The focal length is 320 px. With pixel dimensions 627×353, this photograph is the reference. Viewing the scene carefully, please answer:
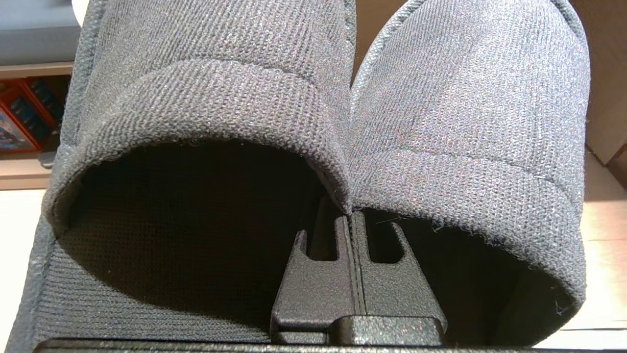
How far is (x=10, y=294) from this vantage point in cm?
81.8

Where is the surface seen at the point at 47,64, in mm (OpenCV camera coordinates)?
(-634, -265, 744)

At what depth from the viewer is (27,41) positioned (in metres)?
0.714

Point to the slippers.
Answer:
(343, 122)

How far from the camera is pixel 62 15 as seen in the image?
2.295ft

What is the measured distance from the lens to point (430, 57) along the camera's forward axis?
0.137 metres

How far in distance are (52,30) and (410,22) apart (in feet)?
2.853

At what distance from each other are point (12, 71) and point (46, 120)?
1.419 feet

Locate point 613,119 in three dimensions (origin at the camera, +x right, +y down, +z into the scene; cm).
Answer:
(86.4, -16.7, 92.4)

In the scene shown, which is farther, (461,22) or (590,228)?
(590,228)

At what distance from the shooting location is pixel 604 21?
3.115 ft

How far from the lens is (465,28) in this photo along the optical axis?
0.140 m

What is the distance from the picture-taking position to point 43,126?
1.087 m

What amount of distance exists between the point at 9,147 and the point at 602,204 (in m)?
1.851

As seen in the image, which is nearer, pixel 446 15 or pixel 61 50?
pixel 446 15

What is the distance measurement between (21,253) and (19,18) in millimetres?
629

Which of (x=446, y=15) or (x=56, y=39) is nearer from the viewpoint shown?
(x=446, y=15)

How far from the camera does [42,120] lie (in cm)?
108.8
